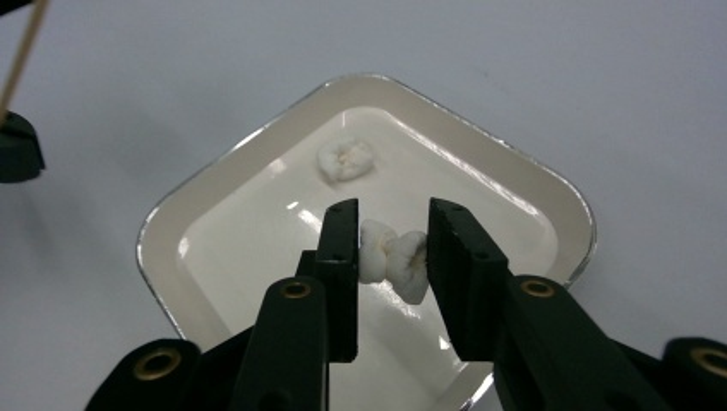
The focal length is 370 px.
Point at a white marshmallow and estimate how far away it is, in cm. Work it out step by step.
Position in the image: (343, 153)
Endpoints: (319, 165), (370, 152)
Apparent size = √((370 − 319)² + (165 − 152)²) = 53 px
Actual size ≈ 2.5 cm
Distance = focal length × actual size ÷ apparent size = 370 × 2.5 ÷ 53 = 17.5 cm
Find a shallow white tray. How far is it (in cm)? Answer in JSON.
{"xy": [228, 232], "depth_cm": 17.8}
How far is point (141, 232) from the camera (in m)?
0.164
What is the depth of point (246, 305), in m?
0.156
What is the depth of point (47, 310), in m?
0.169
